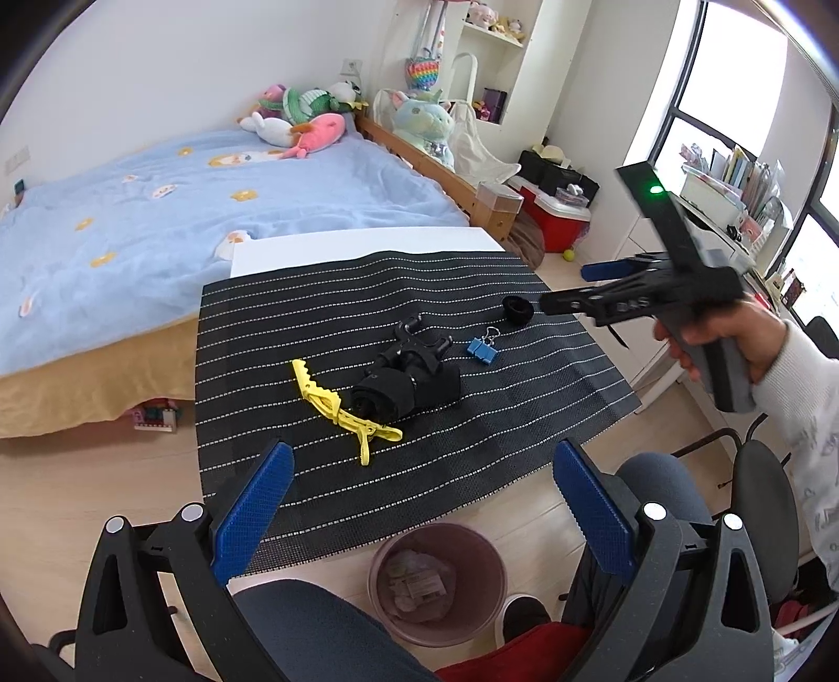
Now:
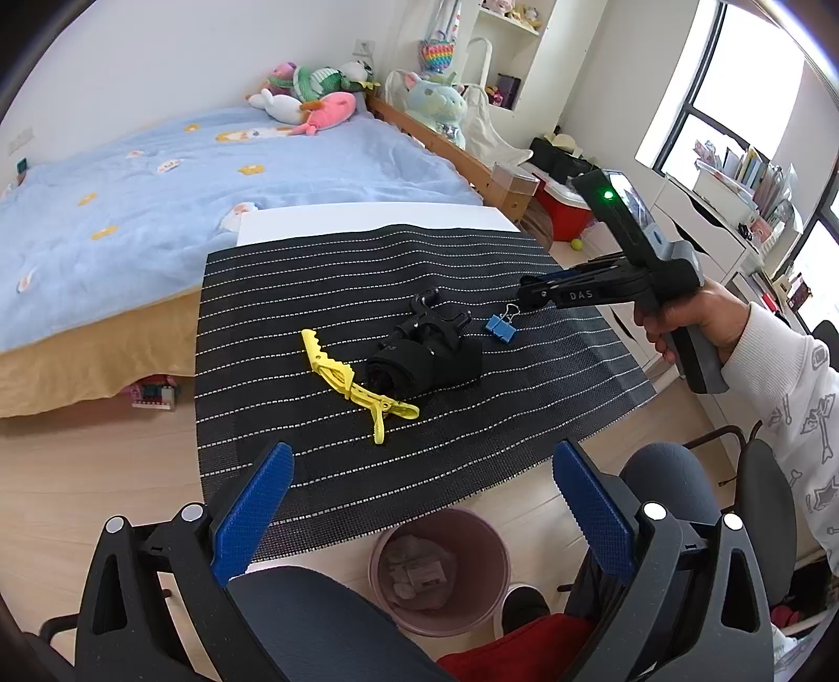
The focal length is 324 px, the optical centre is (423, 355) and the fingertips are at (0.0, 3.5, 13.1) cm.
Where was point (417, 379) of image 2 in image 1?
[397, 405]
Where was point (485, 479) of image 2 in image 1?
[466, 495]
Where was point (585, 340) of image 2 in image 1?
[567, 356]
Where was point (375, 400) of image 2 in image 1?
[360, 424]
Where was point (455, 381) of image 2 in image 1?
[435, 404]
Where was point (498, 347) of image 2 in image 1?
[479, 369]
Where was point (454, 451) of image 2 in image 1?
[436, 471]
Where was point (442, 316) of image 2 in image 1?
[424, 341]
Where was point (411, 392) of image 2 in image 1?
[393, 416]
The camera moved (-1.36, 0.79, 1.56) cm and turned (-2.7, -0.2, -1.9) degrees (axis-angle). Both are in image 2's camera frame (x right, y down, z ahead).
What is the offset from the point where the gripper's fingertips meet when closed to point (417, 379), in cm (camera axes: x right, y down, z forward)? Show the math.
In image 1: (397, 405)
Lens distortion: small
Without the rotation = (397, 405) rotated by (2.7, 0.2, 1.9) degrees = (397, 389)
Shift in x = 397 - 417 = -20 px
Pixels from centre = 397 - 423 = -26 px
Depth = (focal length * move right - pixels from centre * move ahead) / shift = (324 * (-1.36) - (-26) * 1.56) / (-20) = (-440.64 - (-40.56)) / (-20) = -400.08 / (-20) = 20.0 cm
Right of the camera = (x - centre x) * depth / focal length = (417 - 423) * 20.0 / 324 = -0.4 cm
Down from the camera = (y - centre y) * depth / focal length = (379 - 355) * 20.0 / 324 = 1.5 cm
From the fingertips = (right, down, depth) - fingertips = (-0.4, 1.5, 20.0) - (0.0, 3.5, 13.1) = (-0.4, -2.0, 6.9) cm
Would closing now pinch that exact spot? no
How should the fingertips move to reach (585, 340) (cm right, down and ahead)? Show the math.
In image 1: (567, 356)
Lens distortion: too large to triangulate
Estimated depth ~ 31.8 cm
Right of the camera ~ 17.5 cm
Down from the camera ~ -1.7 cm
From the fingertips = (right, down, depth) - fingertips = (17.5, -1.7, 31.8) - (0.0, 3.5, 13.1) = (17.5, -5.2, 18.7) cm
Would closing now pinch that exact spot? no
